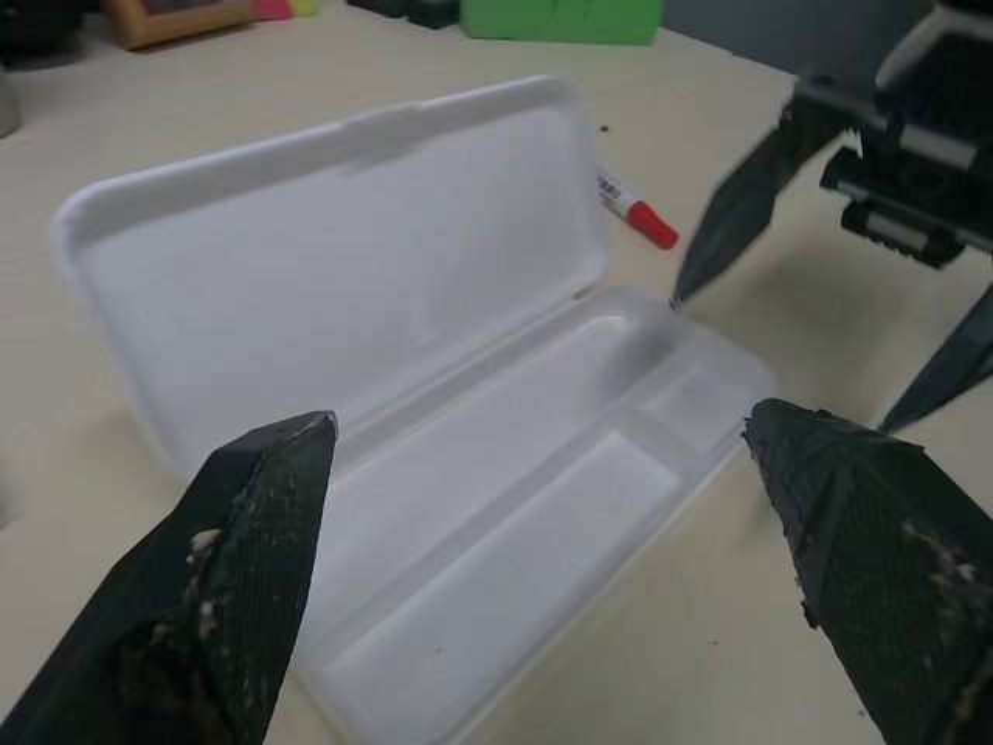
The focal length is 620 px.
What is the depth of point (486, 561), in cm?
18.2
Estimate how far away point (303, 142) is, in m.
0.18
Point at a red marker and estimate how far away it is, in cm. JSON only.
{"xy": [636, 210], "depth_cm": 32.9}
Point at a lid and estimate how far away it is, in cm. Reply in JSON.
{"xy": [270, 280], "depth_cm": 17.8}
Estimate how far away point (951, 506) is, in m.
0.07
